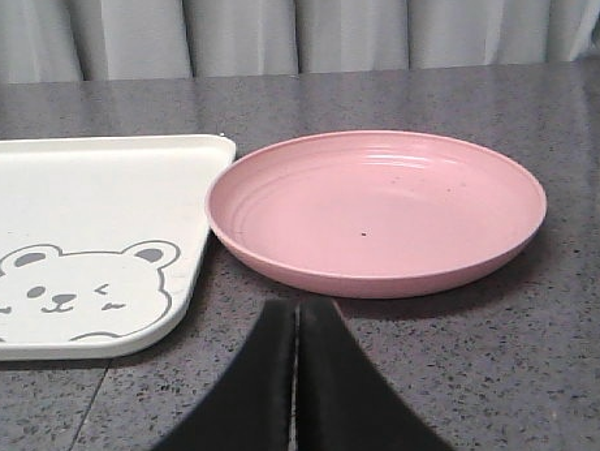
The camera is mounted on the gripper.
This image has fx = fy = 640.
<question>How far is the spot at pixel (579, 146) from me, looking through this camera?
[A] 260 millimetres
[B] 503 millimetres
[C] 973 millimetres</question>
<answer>B</answer>
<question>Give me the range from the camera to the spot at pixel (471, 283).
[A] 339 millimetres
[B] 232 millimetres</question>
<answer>A</answer>
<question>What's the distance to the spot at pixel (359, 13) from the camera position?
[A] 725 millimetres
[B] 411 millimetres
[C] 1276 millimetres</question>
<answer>A</answer>
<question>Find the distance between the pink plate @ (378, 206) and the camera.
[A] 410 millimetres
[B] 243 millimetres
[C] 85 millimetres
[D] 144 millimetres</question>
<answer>A</answer>
